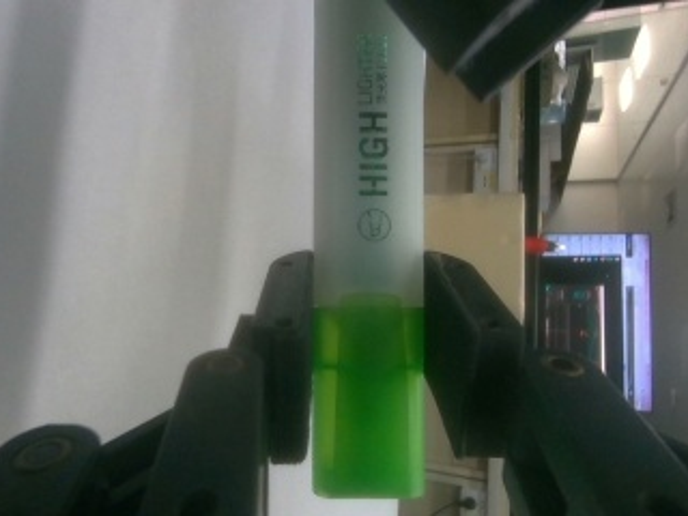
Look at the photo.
How far is the spot at pixel 594,233 from where the picture was taken?
It's roughly 344.6 centimeters from the lens.
How far does the camera sit from the spot at pixel 168,63?
I'd say 15.7 centimeters.
From the camera, how far is the spot at pixel 633,106?
Estimated at 348.2 centimeters.
Length of the straight line joining the spot at pixel 377,97 and the spot at pixel 482,201?
About 21.7 centimeters, straight-line.
Depth reading at the spot at pixel 482,201?
It's roughly 28.7 centimeters from the lens.
what's the real distance the spot at pixel 168,63 to the spot at pixel 594,233
Somewhere around 378.6 centimeters.
From the camera, how far is the spot at pixel 349,104?
The camera is 8.5 centimeters from the spot at pixel 349,104.
